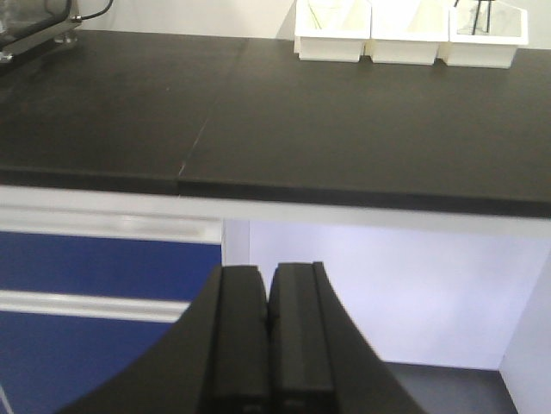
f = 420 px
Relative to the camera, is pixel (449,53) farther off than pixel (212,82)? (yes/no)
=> Yes.
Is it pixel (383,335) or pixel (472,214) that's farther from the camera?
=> pixel (383,335)
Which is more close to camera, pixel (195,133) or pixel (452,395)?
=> pixel (195,133)
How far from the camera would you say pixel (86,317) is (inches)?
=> 24.5
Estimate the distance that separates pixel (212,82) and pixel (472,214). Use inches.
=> 19.6
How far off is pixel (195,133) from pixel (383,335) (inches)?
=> 28.8
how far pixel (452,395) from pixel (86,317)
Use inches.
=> 33.1
